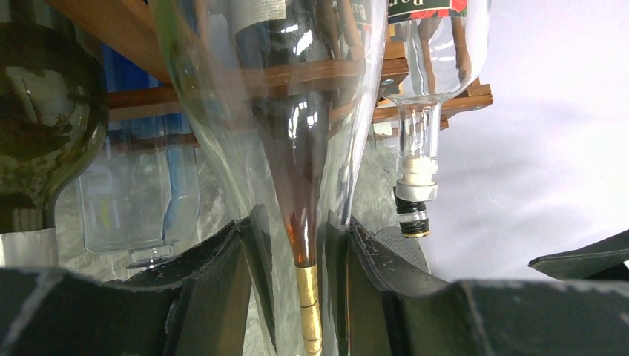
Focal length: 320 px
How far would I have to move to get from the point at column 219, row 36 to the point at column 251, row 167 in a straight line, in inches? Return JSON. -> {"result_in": 1.6}
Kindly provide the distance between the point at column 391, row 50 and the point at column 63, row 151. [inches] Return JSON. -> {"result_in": 6.0}
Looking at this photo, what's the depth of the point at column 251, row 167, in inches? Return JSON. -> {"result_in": 4.1}
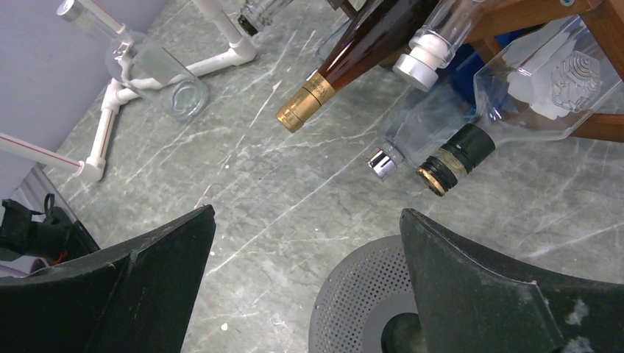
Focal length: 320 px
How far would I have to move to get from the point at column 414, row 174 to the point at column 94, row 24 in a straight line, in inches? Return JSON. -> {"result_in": 19.9}
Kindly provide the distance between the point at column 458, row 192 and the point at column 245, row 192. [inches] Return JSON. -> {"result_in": 12.1}
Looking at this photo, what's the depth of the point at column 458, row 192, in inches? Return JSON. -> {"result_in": 14.8}
